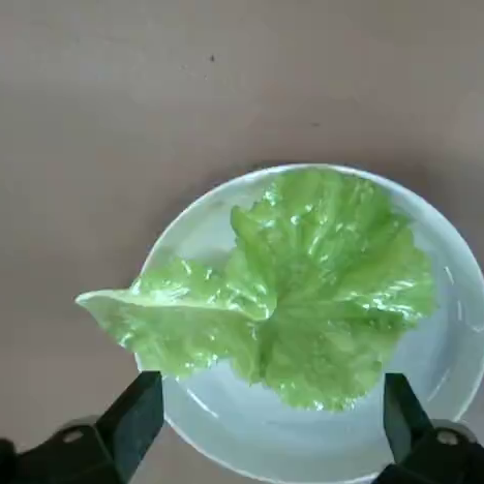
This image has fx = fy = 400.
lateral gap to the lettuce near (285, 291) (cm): 0.2 to the right
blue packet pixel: not in frame
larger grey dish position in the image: (449, 329)
